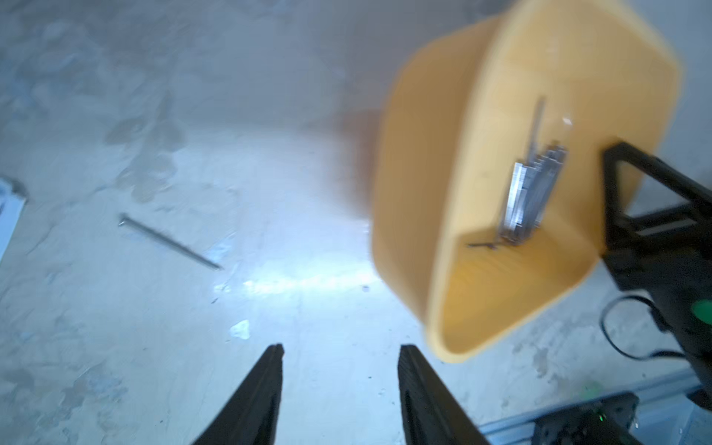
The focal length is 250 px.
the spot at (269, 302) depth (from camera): 21.5 centimeters
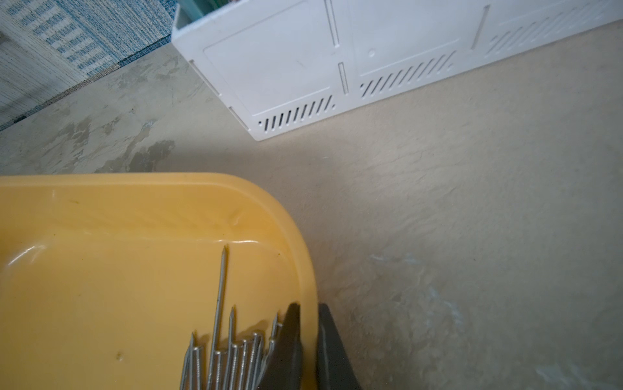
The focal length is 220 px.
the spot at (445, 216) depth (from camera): 12.4 centimeters
